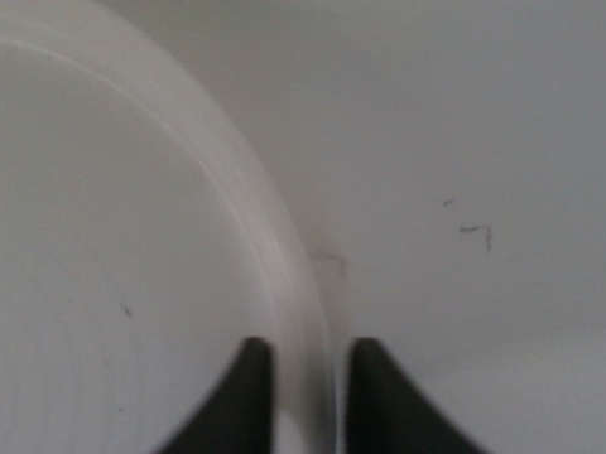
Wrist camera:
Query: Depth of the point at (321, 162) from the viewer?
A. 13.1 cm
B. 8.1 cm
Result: A
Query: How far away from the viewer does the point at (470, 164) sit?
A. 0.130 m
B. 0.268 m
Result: A
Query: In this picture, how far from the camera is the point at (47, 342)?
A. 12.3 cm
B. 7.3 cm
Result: A
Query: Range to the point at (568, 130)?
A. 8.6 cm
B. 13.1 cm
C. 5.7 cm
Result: B
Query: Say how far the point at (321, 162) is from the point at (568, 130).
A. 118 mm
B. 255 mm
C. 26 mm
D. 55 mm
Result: D
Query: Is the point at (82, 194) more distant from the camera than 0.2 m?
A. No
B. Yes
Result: A
